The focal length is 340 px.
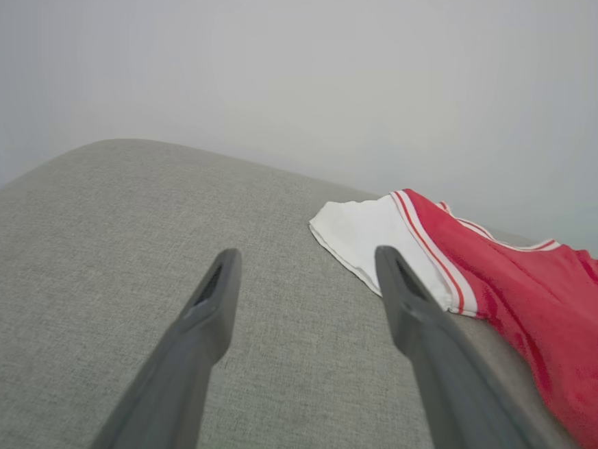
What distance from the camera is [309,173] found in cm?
55.5

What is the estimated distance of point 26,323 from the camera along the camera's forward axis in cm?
20.2

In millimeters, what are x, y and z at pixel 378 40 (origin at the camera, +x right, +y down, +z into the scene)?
(108, -250, 442)

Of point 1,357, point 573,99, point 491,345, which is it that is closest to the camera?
point 1,357

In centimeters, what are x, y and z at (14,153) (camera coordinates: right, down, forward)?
(-50.9, -12.7, 59.6)

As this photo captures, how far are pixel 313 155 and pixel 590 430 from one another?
447 millimetres

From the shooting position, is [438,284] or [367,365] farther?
[438,284]

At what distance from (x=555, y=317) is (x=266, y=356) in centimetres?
20.4

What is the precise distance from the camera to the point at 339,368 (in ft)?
0.70

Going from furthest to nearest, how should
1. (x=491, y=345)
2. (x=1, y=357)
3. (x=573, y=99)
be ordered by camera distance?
(x=573, y=99)
(x=491, y=345)
(x=1, y=357)

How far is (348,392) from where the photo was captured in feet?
0.66

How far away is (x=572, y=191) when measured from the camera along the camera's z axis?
536 millimetres

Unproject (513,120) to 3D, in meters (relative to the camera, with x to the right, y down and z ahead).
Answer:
(0.322, -0.156, 0.484)

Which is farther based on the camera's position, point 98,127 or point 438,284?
point 98,127

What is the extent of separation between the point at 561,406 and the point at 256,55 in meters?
0.49

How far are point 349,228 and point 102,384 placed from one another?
22.1cm

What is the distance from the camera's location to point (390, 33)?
43.6cm

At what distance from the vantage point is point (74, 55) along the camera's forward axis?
0.50m

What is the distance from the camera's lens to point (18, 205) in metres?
0.29

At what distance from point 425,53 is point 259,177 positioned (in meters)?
0.29

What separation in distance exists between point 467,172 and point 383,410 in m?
0.45

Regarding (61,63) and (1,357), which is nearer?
(1,357)

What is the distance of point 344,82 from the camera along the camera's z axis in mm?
476
